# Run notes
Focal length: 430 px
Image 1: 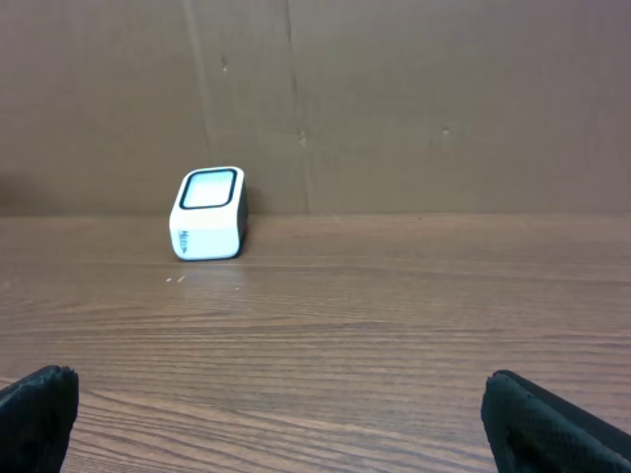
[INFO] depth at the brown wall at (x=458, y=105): 54.5 centimetres
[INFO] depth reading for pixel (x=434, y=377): 33.9 centimetres
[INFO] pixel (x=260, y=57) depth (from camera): 56.8 centimetres
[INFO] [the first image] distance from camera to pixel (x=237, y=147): 63.2 centimetres
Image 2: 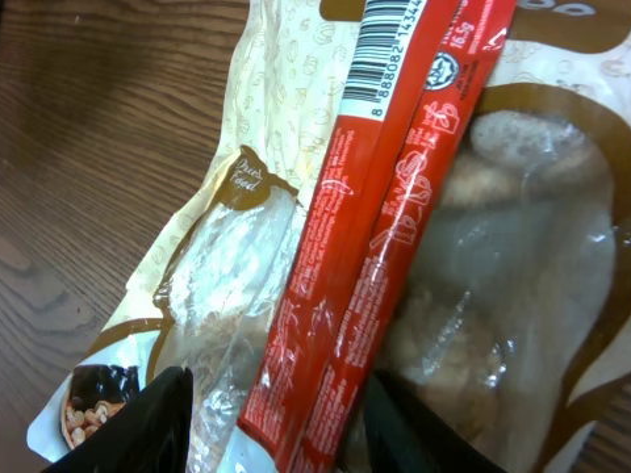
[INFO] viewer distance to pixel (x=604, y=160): 8.2 centimetres
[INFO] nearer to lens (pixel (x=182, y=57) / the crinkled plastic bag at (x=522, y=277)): the crinkled plastic bag at (x=522, y=277)
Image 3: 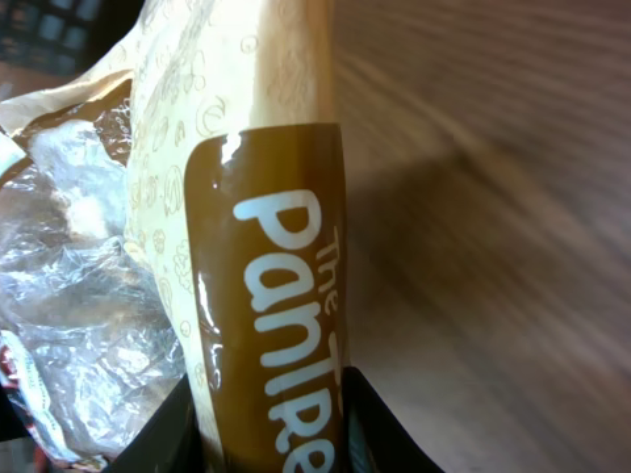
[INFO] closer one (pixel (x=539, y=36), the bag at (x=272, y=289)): the bag at (x=272, y=289)
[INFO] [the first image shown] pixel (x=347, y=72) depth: 55.4 centimetres
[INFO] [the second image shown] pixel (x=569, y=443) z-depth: 9.7 centimetres
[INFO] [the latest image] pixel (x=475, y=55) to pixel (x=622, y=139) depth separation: 3.9 centimetres
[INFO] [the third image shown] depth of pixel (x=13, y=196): 15.0 centimetres
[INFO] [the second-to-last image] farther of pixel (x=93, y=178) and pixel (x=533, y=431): pixel (x=93, y=178)
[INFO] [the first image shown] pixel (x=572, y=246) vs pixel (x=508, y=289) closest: pixel (x=508, y=289)
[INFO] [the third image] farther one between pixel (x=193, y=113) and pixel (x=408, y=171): pixel (x=408, y=171)
